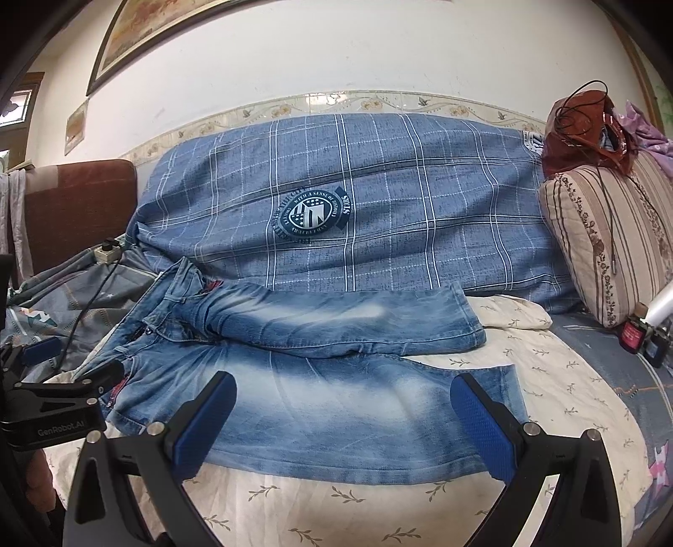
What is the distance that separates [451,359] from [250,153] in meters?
0.584

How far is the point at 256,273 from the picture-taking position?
511 millimetres

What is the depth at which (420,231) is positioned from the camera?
1.531 feet

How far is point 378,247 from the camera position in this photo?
18.90 inches

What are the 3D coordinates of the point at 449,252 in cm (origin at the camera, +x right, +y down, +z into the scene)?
(21.1, -8.6, 46.6)

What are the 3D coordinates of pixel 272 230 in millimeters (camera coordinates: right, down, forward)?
(-134, -128, 477)

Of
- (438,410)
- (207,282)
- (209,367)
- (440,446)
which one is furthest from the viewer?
(207,282)

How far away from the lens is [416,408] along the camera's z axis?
0.225 meters

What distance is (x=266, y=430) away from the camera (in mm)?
217

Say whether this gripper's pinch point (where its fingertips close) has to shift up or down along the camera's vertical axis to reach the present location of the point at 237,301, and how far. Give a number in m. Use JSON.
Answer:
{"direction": "up", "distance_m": 0.028}

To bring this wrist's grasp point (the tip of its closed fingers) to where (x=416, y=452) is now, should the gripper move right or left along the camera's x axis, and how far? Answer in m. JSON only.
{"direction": "right", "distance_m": 0.062}

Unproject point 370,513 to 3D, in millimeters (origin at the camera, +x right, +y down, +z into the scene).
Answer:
(22, 160, 141)

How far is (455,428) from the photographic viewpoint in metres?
0.192

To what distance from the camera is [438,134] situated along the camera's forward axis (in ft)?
1.510

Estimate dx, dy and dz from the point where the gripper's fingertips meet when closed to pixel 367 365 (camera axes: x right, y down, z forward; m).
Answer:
(0.029, 0.044, 0.166)

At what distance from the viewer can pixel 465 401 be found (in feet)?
0.302

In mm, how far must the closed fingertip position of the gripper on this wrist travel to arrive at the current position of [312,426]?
129

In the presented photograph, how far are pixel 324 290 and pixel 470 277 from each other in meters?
0.271

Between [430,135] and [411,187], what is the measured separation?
13.8 cm

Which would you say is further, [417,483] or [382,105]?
[382,105]

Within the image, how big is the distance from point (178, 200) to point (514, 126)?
3.642ft

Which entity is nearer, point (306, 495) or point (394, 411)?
point (306, 495)

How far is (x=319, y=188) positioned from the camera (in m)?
0.509

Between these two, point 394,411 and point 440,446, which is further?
point 394,411

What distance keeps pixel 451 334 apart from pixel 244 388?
0.272 m

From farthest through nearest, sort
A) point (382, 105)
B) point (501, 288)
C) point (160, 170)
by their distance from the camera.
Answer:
point (382, 105)
point (160, 170)
point (501, 288)

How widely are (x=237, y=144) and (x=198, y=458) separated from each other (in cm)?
64.7
